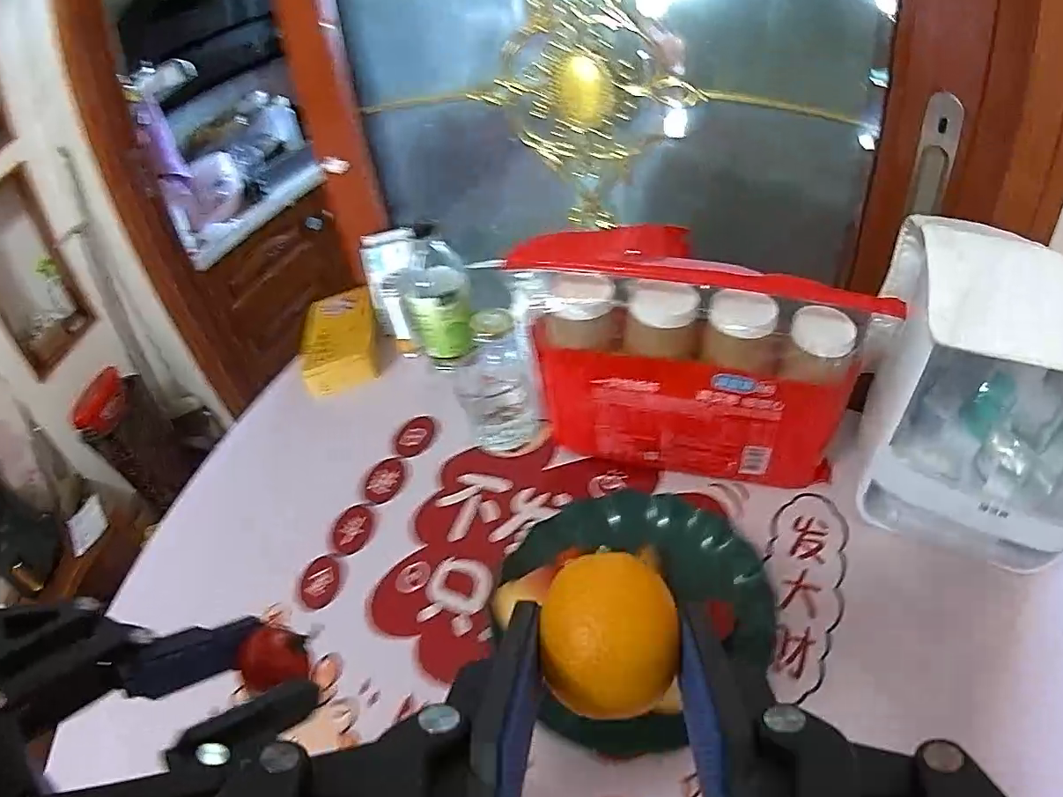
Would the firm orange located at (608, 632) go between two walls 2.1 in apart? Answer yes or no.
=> Yes.
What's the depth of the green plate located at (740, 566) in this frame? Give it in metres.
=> 0.457 m.
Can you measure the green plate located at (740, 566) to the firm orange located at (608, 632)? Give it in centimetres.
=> 37.8 cm.
